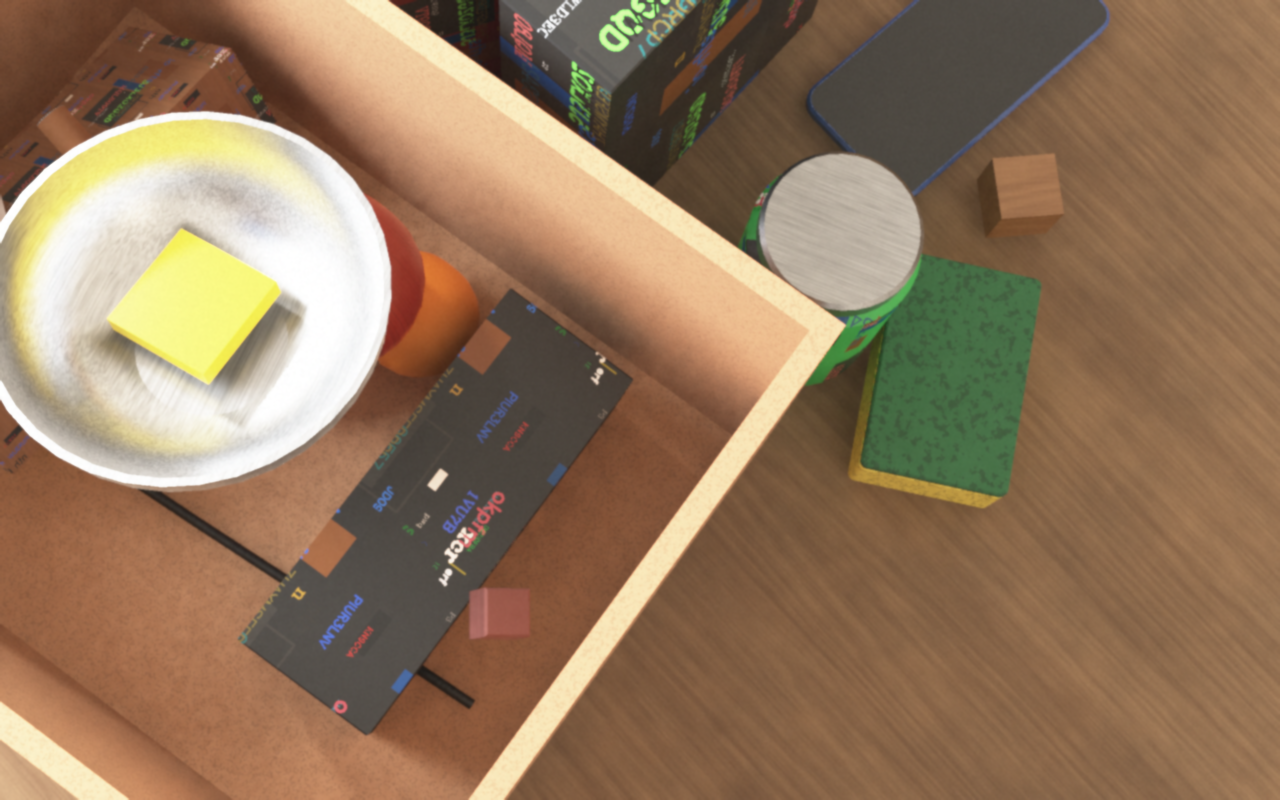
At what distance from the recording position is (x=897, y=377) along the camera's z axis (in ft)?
2.795

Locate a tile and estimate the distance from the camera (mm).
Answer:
[194,306], 713 mm

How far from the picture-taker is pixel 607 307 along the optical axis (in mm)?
821

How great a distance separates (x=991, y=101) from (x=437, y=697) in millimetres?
414

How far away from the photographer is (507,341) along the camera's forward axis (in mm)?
797

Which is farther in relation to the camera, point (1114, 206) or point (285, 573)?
point (1114, 206)

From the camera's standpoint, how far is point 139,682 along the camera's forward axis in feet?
2.734

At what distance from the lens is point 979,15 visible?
0.929 meters

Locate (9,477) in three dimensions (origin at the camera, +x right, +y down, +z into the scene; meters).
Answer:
(-0.302, 0.037, 0.850)

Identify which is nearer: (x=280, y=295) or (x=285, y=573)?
(x=280, y=295)

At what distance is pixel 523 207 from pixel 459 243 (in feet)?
0.419

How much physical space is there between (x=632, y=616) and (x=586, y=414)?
174mm

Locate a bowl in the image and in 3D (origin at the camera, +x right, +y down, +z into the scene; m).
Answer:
(115, 241), at (-0.215, -0.065, 0.727)

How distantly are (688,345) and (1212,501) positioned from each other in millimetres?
294

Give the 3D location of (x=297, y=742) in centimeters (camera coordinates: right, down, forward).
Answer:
(-16.1, 16.1, 83.2)

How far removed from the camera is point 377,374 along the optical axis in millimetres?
873

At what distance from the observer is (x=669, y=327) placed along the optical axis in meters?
0.784

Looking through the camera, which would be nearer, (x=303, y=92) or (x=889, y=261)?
(x=889, y=261)

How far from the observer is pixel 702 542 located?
86.8 centimetres
